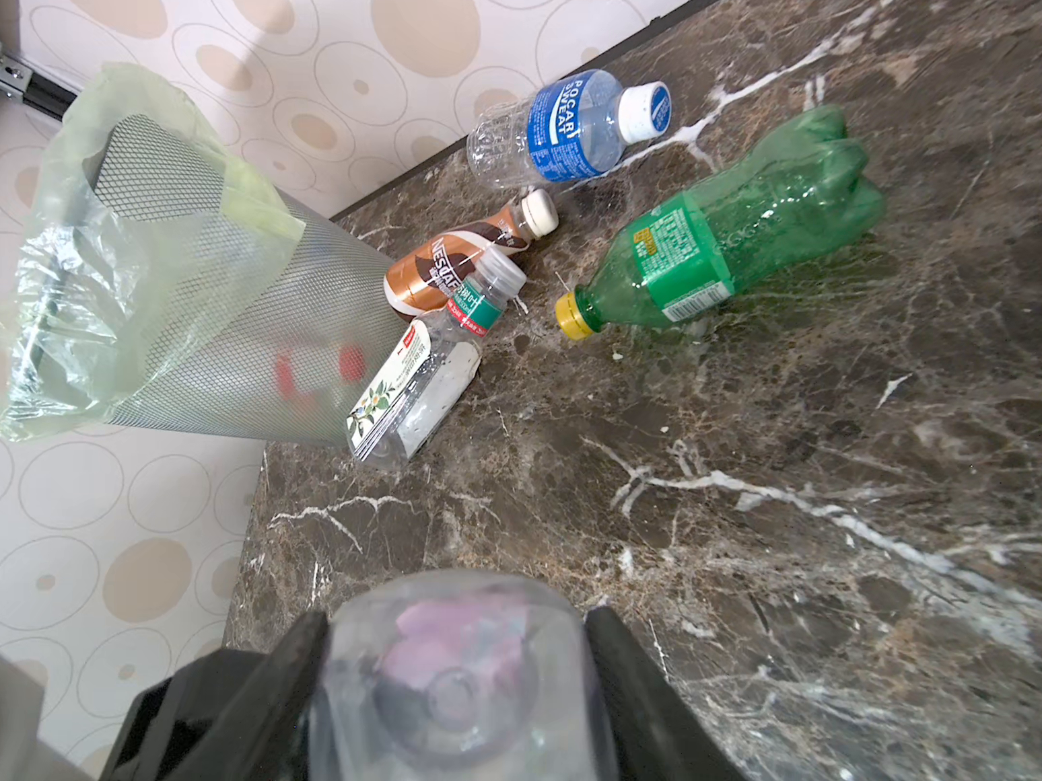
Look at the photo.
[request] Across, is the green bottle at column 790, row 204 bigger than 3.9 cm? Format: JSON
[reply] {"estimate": true}
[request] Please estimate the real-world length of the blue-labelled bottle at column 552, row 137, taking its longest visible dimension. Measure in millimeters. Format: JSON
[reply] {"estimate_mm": 157}
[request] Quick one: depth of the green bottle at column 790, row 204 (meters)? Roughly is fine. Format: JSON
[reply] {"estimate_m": 0.20}
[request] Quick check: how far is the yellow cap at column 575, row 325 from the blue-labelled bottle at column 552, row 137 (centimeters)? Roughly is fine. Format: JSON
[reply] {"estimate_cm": 13}
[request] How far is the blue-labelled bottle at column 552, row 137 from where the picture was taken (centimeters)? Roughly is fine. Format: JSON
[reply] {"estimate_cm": 32}
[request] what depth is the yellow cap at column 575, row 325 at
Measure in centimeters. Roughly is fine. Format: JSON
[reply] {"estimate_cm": 29}
